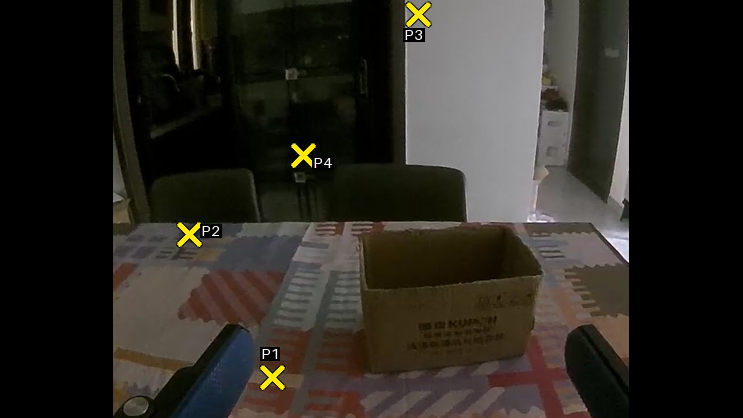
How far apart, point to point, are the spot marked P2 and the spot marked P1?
0.59 meters
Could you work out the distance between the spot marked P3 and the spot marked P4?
0.85 meters
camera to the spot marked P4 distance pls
1.82 meters
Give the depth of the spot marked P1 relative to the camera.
0.50 meters
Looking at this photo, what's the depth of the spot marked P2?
0.94 meters
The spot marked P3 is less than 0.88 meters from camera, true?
No
